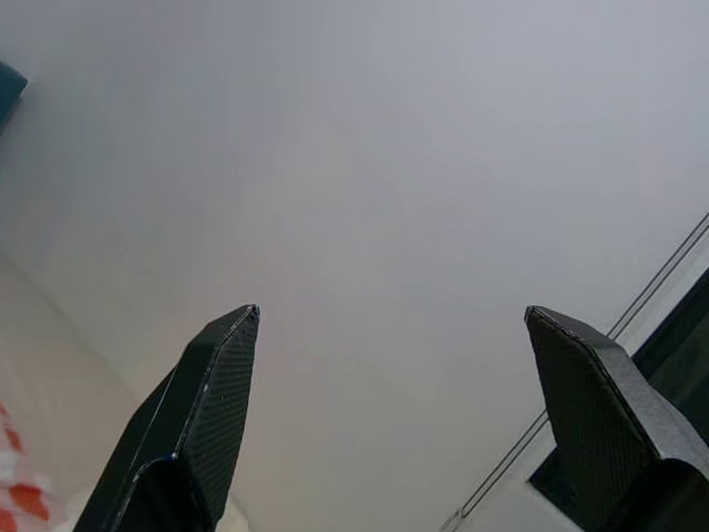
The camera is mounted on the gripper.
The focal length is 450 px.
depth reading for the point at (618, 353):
82mm
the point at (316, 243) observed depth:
812mm
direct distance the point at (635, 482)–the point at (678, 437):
10mm
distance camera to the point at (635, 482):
68mm
